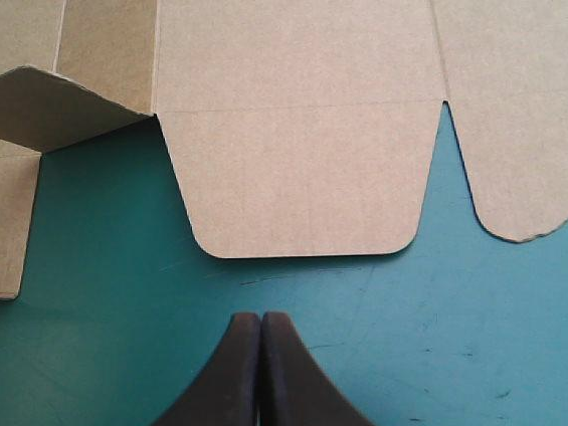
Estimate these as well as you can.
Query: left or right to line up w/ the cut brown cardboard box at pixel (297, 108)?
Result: right
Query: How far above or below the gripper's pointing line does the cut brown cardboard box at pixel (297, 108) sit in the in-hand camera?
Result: up by 25 mm
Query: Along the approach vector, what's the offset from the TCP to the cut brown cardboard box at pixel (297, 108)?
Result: 228 mm
